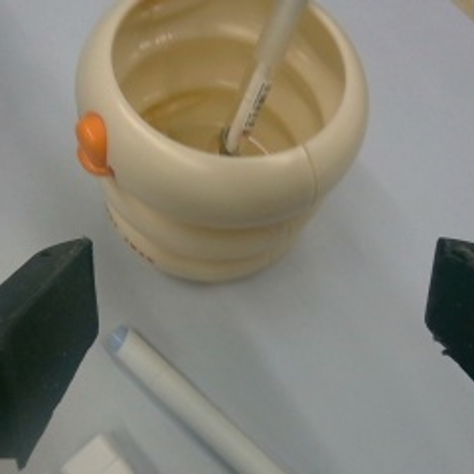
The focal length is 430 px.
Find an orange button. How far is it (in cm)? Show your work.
Pixel: (91, 129)
Endpoints: (87, 113), (96, 174)
Apparent size = √((96 − 87)² + (174 − 113)²) = 62 px
Real size ≈ 1.9 cm
Depth = focal length × real size / apparent size = 430 × 1.9 / 62 = 13.2 cm
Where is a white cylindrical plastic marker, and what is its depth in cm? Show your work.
Pixel: (172, 390)
Endpoints: (180, 420), (202, 397)
Apparent size = √((202 − 180)² + (420 − 397)²) = 32 px
Real size ≈ 1.3 cm
Depth = focal length × real size / apparent size = 430 × 1.3 / 32 = 17.5 cm
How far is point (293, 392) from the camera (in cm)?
19.9
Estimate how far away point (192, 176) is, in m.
0.126
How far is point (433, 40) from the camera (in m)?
0.293
